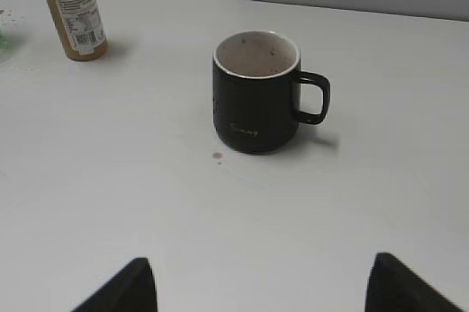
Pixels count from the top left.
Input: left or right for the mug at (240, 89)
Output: left
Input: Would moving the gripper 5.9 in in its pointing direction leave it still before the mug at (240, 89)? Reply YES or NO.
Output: YES
